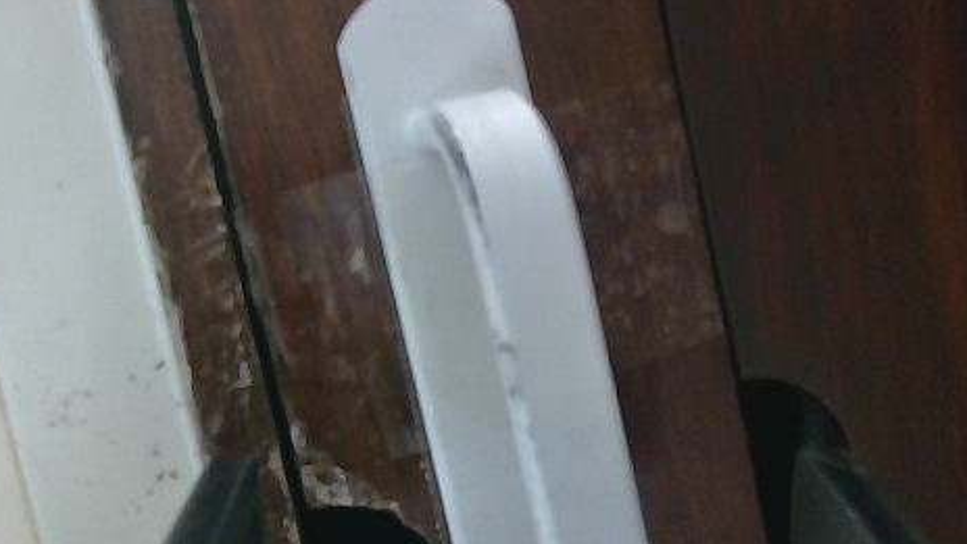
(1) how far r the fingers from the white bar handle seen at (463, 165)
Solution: 5.5 cm
